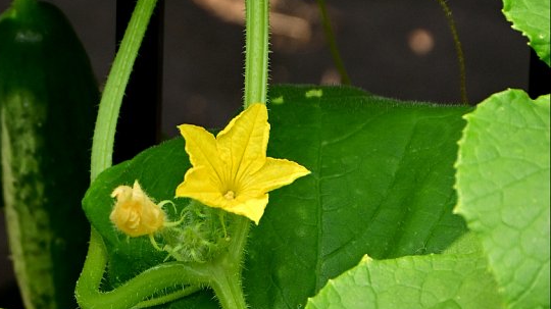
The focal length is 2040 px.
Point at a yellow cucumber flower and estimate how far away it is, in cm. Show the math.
Pixel: (236, 164)
Opposite edges: (193, 164), (304, 166)
Span in pixels = sqrt((304 - 193)^2 + (166 - 164)^2) = 111 px
True span ≈ 3.2 cm
Depth = focal length * true span / span in pixels = 2040 * 3.2 / 111 = 58.8 cm
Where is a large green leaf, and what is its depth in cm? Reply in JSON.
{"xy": [281, 269], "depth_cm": 64.0}
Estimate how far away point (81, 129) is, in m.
0.778
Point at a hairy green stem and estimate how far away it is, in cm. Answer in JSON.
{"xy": [255, 4], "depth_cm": 62.4}
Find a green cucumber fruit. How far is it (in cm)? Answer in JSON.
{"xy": [43, 159], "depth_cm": 76.8}
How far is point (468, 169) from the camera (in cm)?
52.8
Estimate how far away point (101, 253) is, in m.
0.647
